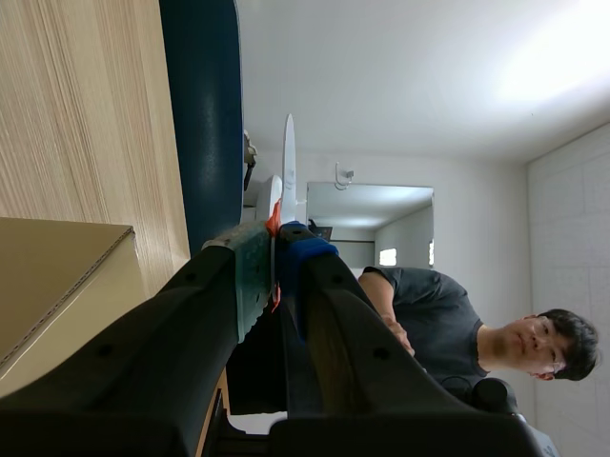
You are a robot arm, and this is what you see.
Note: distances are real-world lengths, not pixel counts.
I'd like to know the distance between pixel <448, 30> and pixel <509, 115>. Tell me briefly. Roughly 2.6 feet.
What depth would a depth sensor at the camera report for pixel <547, 392>? Answer in a sentence. I'd say 7.3 feet.
Estimate the depth separation of pixel <281, 122> relative to pixel <402, 81>. Answer in a sentence. My estimate is 1.6 feet.
